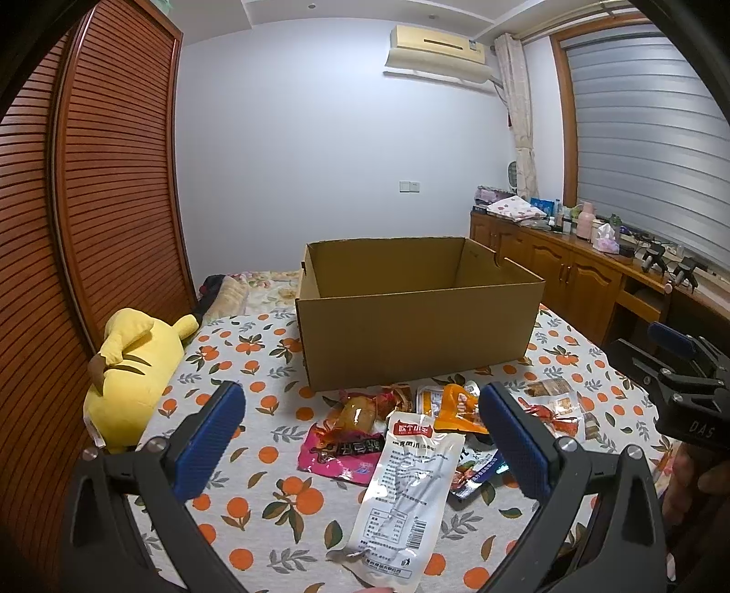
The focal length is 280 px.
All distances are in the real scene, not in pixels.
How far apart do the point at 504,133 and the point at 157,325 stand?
110.06 inches

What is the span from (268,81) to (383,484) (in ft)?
7.767

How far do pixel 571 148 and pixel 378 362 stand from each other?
2143 millimetres

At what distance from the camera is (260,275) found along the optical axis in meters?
1.391

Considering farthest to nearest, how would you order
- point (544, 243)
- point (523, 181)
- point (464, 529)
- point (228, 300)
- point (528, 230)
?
point (523, 181), point (528, 230), point (544, 243), point (228, 300), point (464, 529)

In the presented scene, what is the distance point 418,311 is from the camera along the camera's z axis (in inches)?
11.28

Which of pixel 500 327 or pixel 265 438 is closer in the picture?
pixel 265 438

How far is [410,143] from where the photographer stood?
6.379 feet

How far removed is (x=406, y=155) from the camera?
1983 mm

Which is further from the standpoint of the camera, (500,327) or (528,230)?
(528,230)

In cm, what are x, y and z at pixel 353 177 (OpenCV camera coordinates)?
(-7.4, -95.9, 200.1)

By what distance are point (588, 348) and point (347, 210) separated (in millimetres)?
1988

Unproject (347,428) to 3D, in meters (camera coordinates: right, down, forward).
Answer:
(-0.014, 0.113, 0.235)

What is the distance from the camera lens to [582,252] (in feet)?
3.756

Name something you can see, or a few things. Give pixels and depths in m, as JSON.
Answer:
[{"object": "long white packet", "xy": [406, 493], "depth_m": 0.176}, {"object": "orange-print bedspread", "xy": [256, 497], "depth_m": 0.187}]

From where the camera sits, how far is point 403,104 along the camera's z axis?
1789 millimetres

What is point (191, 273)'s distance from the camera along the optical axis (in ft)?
6.730

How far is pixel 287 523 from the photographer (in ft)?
0.550
